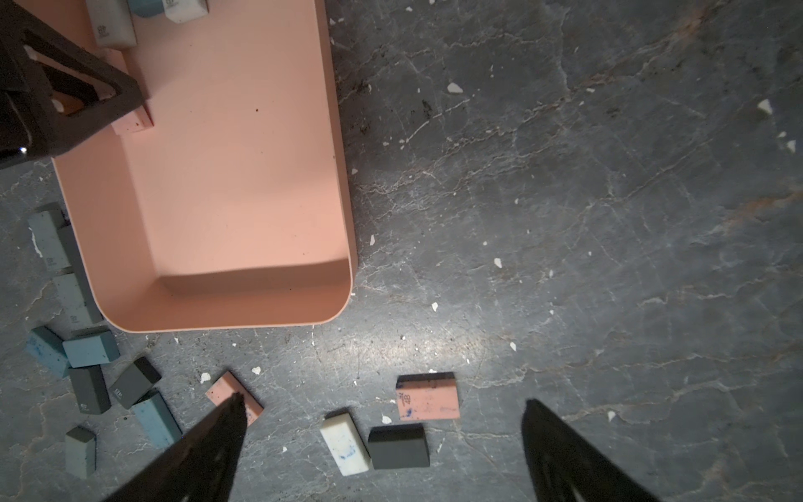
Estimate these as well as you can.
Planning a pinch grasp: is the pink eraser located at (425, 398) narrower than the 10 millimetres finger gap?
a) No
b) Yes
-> a) No
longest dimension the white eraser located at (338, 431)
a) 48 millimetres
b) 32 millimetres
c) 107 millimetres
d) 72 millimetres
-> a) 48 millimetres
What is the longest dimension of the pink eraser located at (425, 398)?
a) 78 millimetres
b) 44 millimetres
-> b) 44 millimetres
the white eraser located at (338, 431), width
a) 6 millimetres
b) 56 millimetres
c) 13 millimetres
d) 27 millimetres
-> d) 27 millimetres
